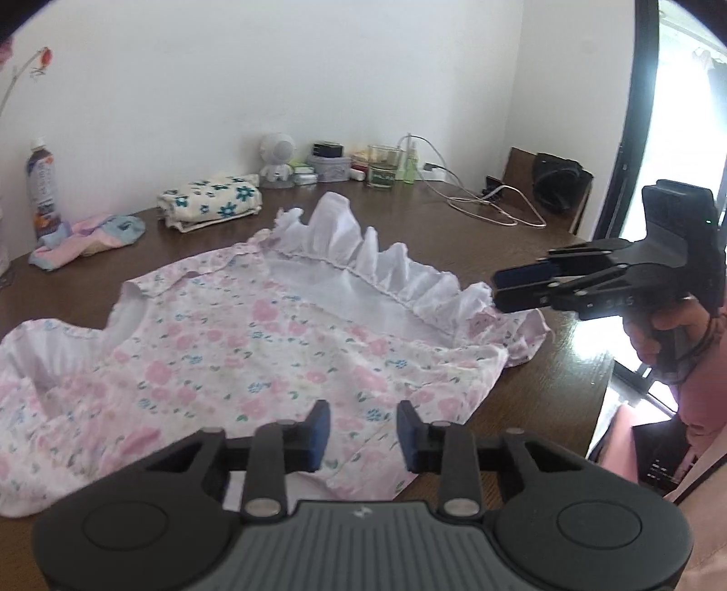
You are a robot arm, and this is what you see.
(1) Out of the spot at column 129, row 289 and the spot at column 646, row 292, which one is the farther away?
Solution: The spot at column 129, row 289
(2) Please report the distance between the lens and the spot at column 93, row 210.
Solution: 48.5 cm
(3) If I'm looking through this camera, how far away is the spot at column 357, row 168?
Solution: 84.5 cm
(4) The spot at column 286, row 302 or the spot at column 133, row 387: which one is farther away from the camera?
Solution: The spot at column 286, row 302
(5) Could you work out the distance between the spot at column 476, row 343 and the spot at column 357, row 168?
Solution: 71.7 cm
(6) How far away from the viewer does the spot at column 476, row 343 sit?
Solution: 29.8 cm
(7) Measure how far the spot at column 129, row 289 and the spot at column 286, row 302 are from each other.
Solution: 19.0 cm
